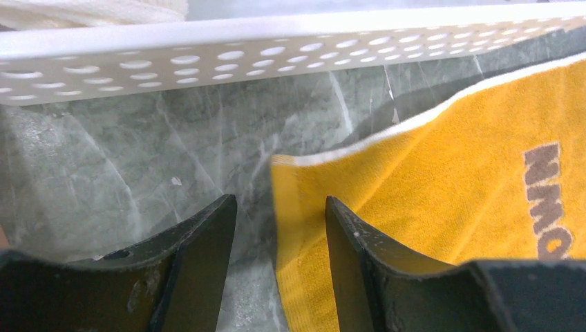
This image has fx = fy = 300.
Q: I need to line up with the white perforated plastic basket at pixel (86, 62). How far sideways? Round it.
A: left: 0.04 meters
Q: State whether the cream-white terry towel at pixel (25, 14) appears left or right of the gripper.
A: left
